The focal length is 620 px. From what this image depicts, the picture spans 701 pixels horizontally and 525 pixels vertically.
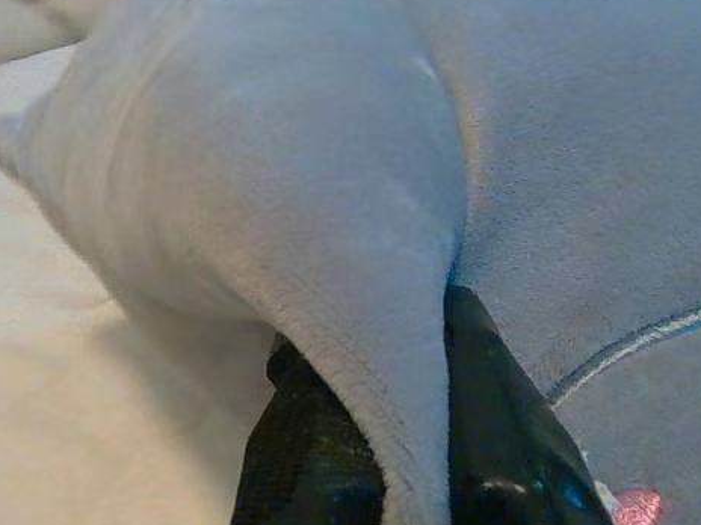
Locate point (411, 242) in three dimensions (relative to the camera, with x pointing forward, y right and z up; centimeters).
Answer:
(7.2, 0.7, 0.2)

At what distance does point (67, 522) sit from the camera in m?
0.303

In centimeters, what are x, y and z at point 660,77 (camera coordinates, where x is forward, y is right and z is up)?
(12.0, 6.0, 3.6)

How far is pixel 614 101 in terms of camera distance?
0.117m

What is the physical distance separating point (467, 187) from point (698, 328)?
0.044 metres

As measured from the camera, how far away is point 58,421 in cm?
35.5

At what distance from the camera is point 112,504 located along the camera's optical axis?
12.20 inches

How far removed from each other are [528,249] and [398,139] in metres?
0.032

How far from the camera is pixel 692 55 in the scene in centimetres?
12.4

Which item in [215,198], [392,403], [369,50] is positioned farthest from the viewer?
[369,50]

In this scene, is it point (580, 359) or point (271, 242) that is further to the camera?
point (580, 359)

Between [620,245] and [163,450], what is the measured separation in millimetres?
291

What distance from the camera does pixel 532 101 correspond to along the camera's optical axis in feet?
0.373

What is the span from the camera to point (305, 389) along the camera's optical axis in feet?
0.205

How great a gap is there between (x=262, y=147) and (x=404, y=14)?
6.2cm

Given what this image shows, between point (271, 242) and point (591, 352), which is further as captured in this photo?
point (591, 352)

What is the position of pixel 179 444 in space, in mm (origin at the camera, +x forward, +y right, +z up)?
(335, -94, -100)

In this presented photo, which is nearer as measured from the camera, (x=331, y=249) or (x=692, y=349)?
(x=331, y=249)

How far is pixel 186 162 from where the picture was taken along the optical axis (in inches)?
3.66

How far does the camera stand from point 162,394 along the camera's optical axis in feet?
1.199

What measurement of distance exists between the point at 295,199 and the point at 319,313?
16 millimetres

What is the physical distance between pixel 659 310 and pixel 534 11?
6.7cm

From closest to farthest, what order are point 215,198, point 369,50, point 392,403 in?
point 392,403 → point 215,198 → point 369,50
